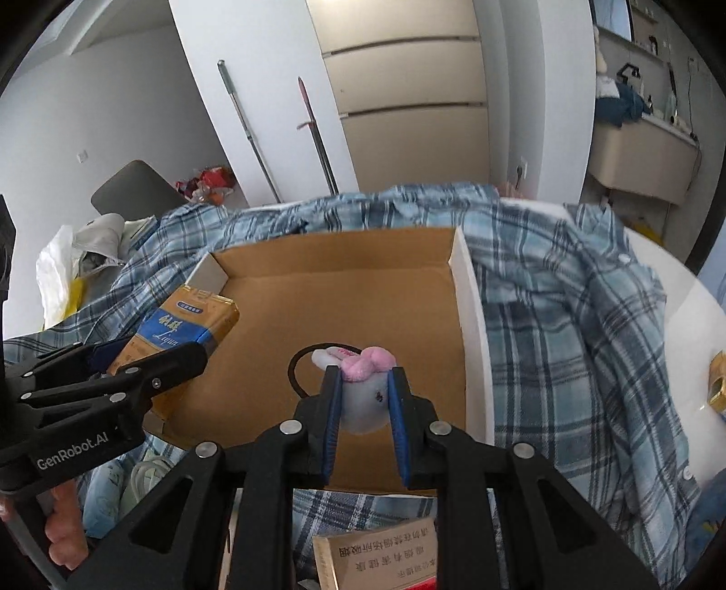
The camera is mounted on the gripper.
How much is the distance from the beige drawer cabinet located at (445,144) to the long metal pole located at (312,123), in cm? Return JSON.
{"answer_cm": 57.5}
